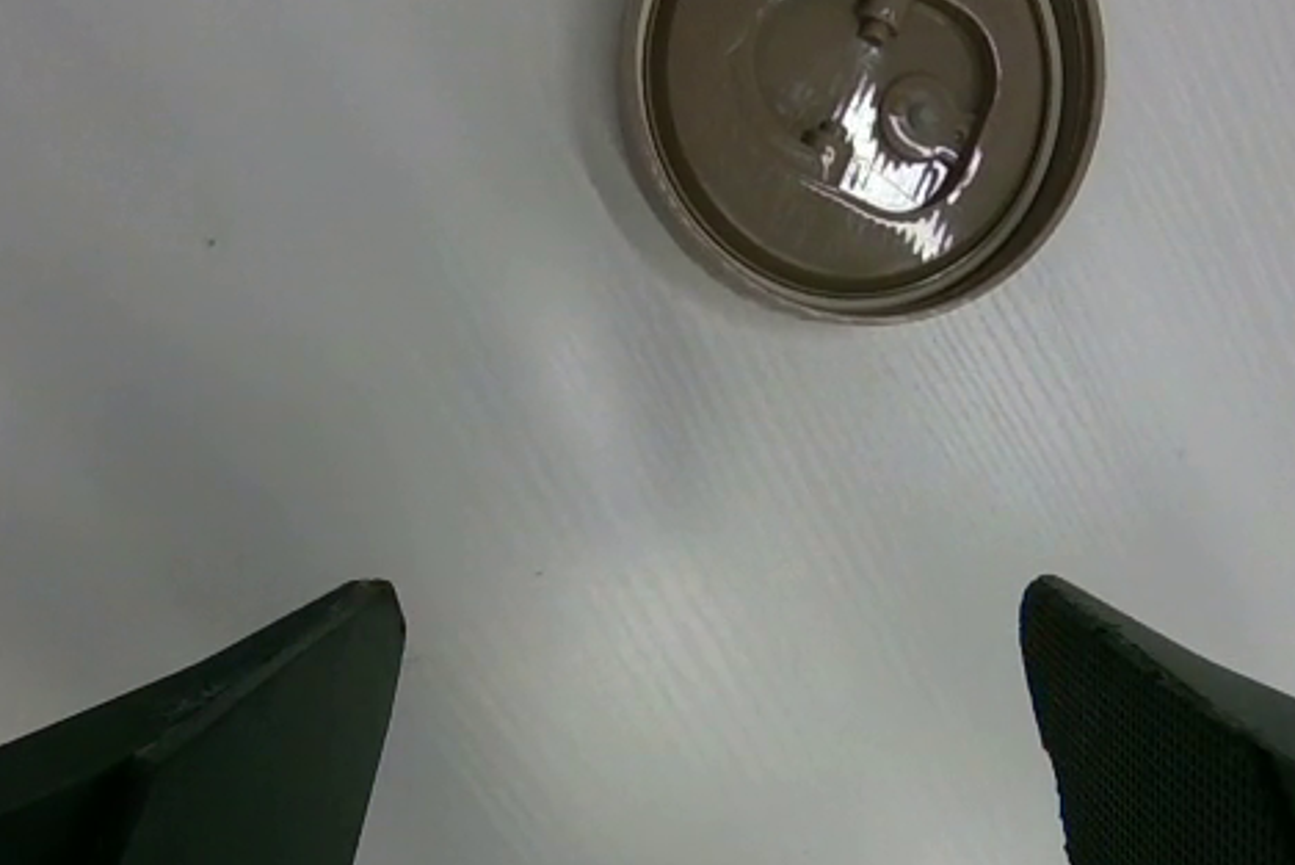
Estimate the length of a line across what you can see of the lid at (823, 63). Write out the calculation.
Actual span ≈ 11.5 cm
Edges: (625, 63), (1100, 63)
Span in pixels = 1100 - 625 = 475 px
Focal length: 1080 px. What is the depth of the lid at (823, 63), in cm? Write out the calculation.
Depth = focal length * actual span / span in pixels = 1080 * 11.5 / 475 = 26.1 cm
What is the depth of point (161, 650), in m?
0.243
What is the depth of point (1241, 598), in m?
0.304
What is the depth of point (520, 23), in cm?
24.3
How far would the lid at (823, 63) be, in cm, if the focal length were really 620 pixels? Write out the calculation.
Depth = focal length * actual span / span in pixels = 620 * 11.5 / 475 = 15.0 cm
